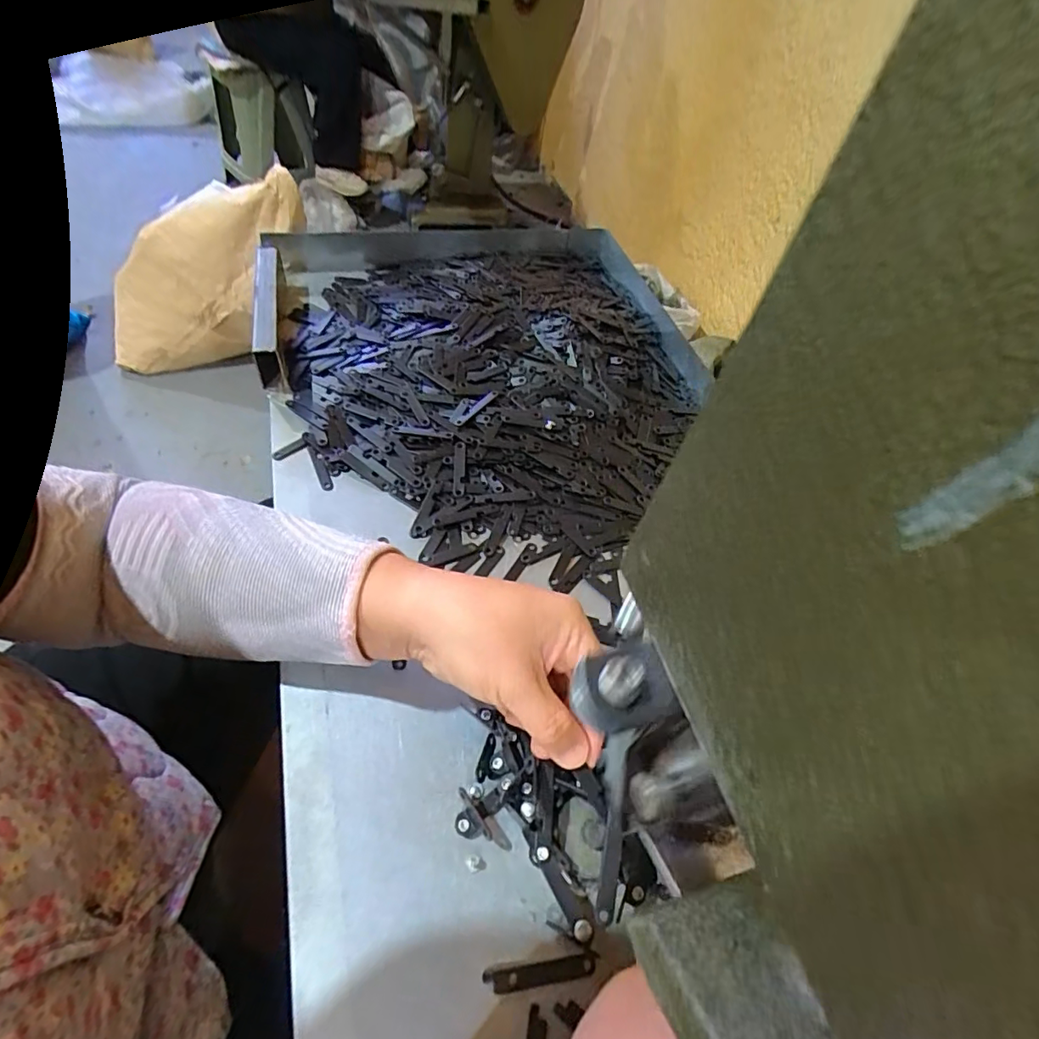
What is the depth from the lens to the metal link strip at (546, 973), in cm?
25.4
